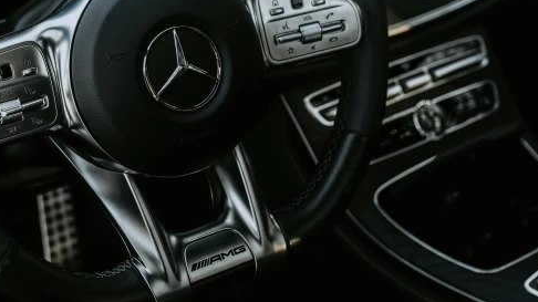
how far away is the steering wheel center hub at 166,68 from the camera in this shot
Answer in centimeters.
around 95.9 centimeters
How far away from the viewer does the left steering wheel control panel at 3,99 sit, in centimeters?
around 93.6 centimeters
